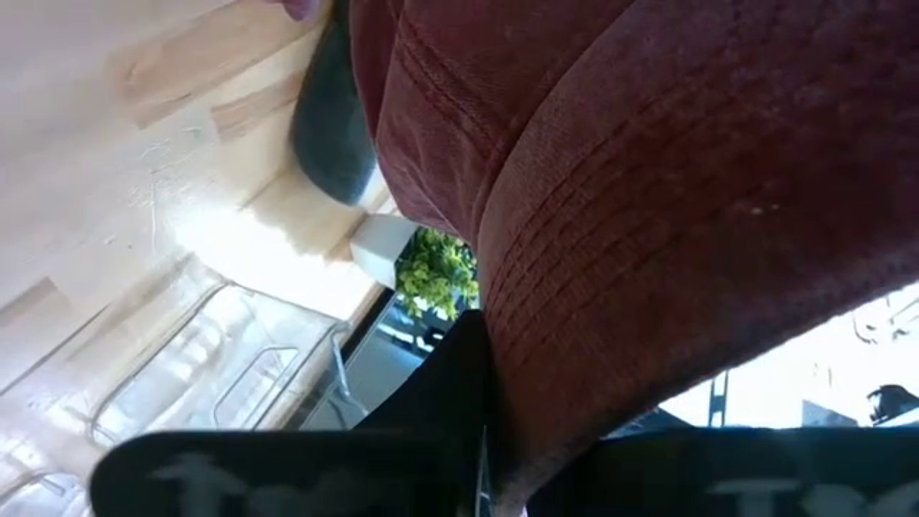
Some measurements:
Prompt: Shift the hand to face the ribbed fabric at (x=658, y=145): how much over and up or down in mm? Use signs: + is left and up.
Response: (-20, 47)

